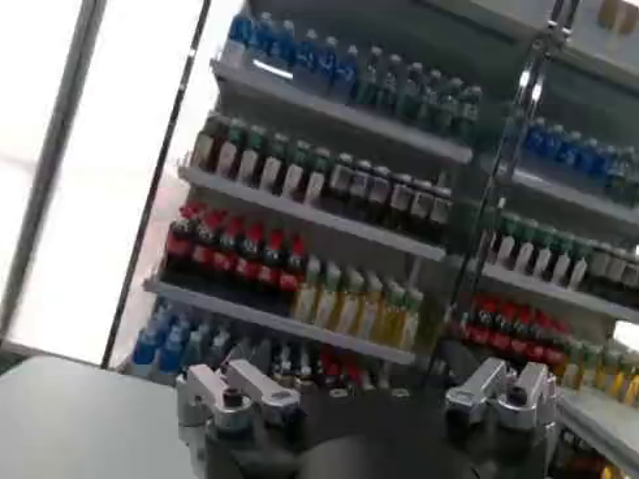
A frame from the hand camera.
From the camera, how far is the spot at (x=81, y=90)?
1.9 m
distance from camera to the spot at (x=331, y=384)?
1.4 m
How far is the spot at (x=81, y=90) located from the spot at (x=331, y=384)?
1.6 m
whether the spot at (x=198, y=60) is farther from the viewer than the spot at (x=116, y=267)
True or false?
false
Estimate the camera's range to the spot at (x=172, y=341).
1.3 m
camera to the spot at (x=594, y=177) distance pls
1.5 m
What is the depth value of the spot at (x=415, y=240)?
1.4 m
